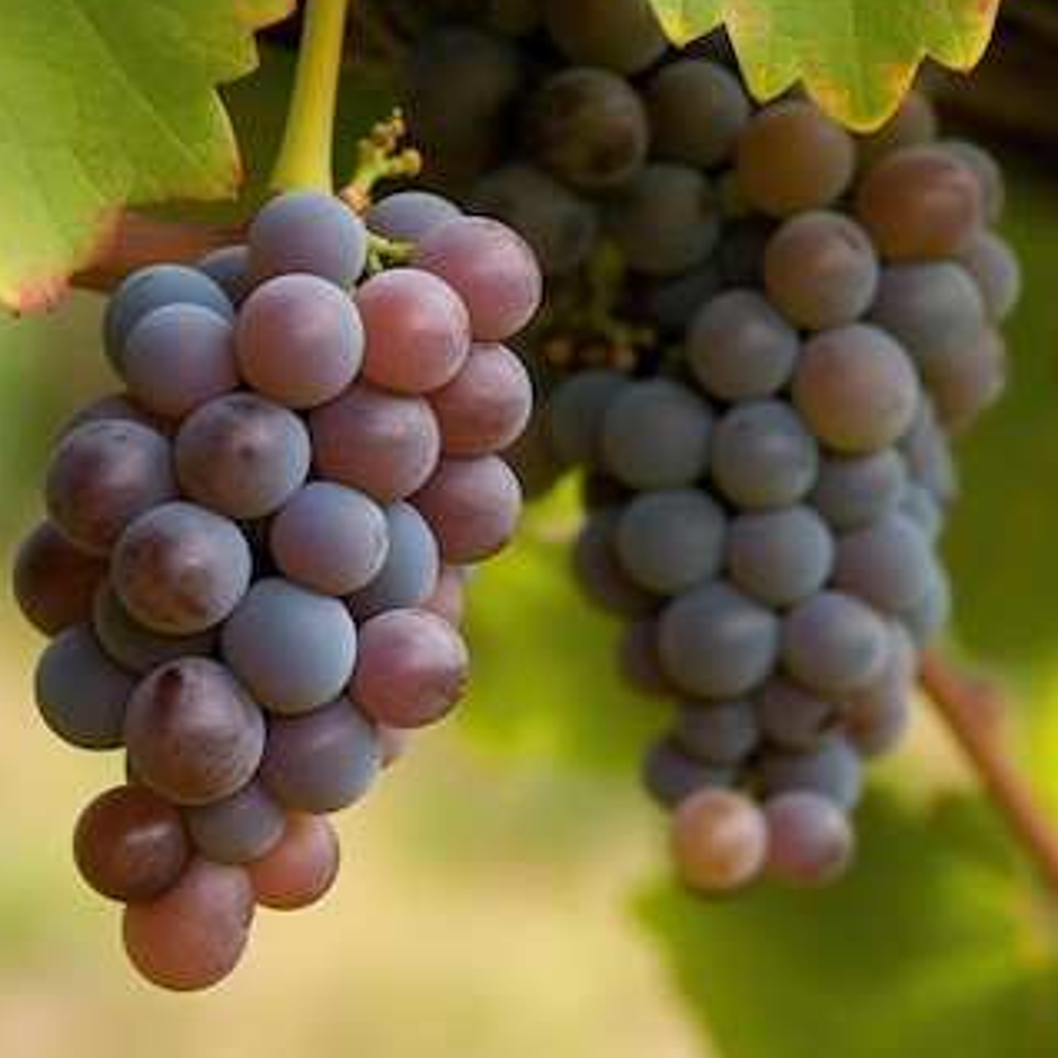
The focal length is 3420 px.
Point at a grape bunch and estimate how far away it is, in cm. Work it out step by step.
Pixel: (274, 550)
Endpoints: (134, 963), (387, 197)
Size in pixels = sqrt((387 - 134)^2 + (963 - 197)^2) = 807 px
Actual size: about 10.2 cm
Distance from the camera = focal length * actual size / size in pixels = 3420 * 10.2 / 807 = 43.2 cm
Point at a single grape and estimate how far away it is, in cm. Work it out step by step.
Pixel: (194, 730)
Endpoints: (174, 660), (214, 800)
Size in pixels = sqrt((214 - 174)^2 + (800 - 660)^2) = 146 px
Actual size: about 1.8 cm
Distance from the camera = focal length * actual size / size in pixels = 3420 * 1.8 / 146 = 42.2 cm
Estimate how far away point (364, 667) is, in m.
0.44
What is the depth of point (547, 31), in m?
0.51
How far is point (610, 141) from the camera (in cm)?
50.5
